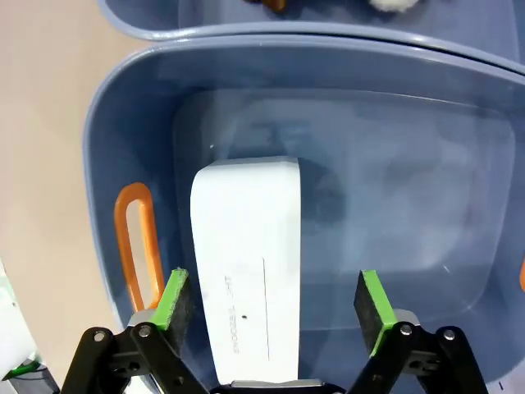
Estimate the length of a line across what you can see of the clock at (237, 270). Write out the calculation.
Physical span: about 4.6 cm
Endpoints: (198, 270), (299, 270)
Span in pixels = 299 - 198 = 101 px
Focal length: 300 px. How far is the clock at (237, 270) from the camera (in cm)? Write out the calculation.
Distance = focal length * physical span / span in pixels = 300 * 4.6 / 101 = 13.7 cm
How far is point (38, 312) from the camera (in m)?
0.255
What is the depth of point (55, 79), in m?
0.188
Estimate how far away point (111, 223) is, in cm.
12.5
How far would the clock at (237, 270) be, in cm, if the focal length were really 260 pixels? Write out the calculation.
Distance = focal length * physical span / span in pixels = 260 * 4.6 / 101 = 11.8 cm
